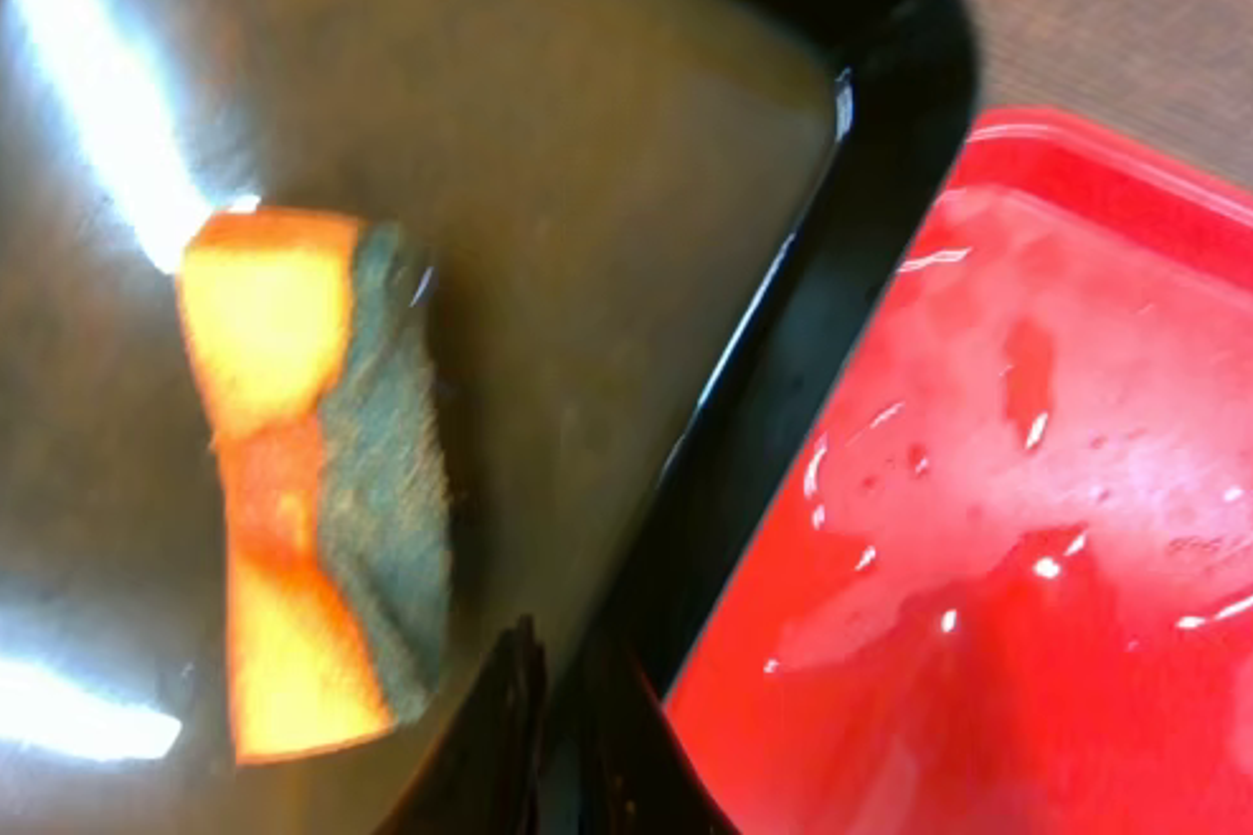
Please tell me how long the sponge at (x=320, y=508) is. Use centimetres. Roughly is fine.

8 cm

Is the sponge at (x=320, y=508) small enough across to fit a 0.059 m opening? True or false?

True

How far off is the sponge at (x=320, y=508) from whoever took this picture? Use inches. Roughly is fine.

5 in

